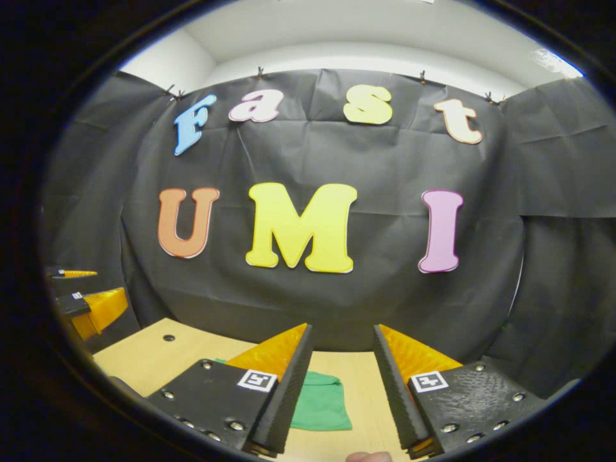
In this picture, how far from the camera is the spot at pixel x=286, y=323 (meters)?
Somewhere near 0.65 m.
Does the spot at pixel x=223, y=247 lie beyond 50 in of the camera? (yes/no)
No.
